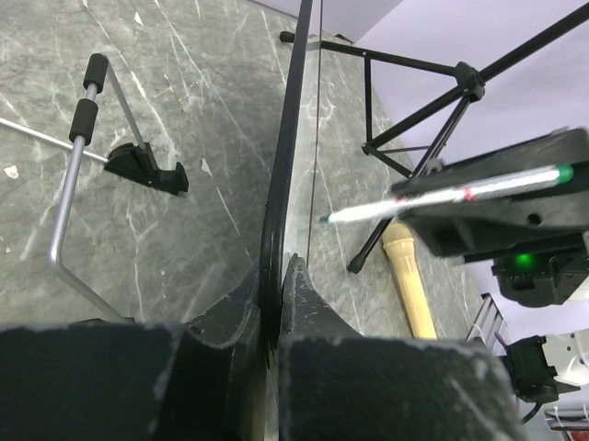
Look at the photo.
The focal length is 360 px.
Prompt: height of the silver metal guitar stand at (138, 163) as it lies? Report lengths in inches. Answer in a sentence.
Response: I'd say 5.0 inches.

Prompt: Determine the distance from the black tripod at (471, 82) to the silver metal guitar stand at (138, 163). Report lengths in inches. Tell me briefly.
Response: About 17.8 inches apart.

